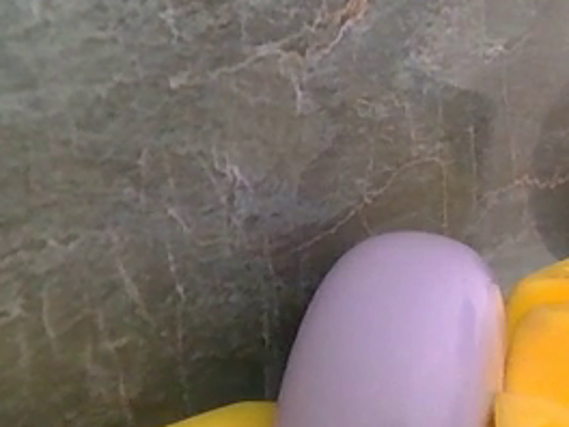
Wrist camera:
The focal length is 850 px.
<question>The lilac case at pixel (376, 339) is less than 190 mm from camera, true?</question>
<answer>Yes</answer>
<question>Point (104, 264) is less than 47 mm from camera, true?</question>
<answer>No</answer>
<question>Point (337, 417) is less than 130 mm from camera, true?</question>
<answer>Yes</answer>
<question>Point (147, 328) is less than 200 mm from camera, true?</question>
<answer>Yes</answer>
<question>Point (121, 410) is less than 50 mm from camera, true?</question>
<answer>No</answer>
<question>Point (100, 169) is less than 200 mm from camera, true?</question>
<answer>Yes</answer>
